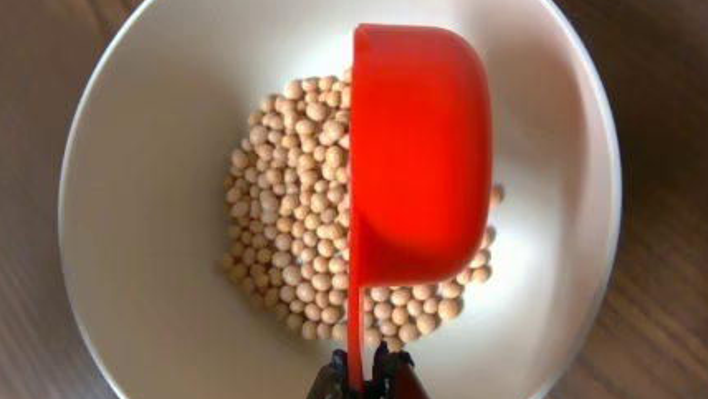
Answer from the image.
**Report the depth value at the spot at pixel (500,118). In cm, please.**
Approximately 18.9 cm.

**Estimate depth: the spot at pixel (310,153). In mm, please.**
Approximately 215 mm.

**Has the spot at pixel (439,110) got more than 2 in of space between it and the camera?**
Yep.

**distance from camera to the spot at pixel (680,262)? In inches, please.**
Approximately 8.5 in.

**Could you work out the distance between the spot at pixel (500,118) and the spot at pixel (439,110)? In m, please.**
Approximately 0.092 m.

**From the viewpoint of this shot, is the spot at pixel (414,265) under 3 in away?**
Nope.

